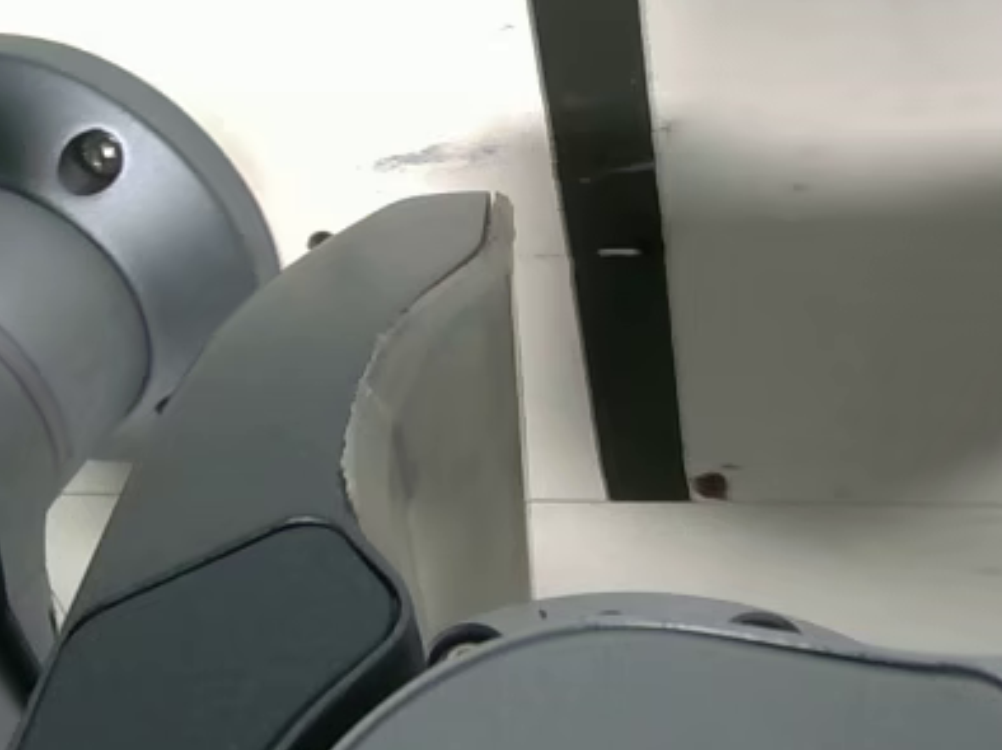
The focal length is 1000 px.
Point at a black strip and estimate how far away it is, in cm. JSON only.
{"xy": [598, 166], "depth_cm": 19.5}
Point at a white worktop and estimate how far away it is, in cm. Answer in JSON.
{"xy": [967, 19], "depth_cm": 16.8}
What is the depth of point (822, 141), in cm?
18.4
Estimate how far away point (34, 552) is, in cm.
17.7
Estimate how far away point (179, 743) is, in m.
0.06
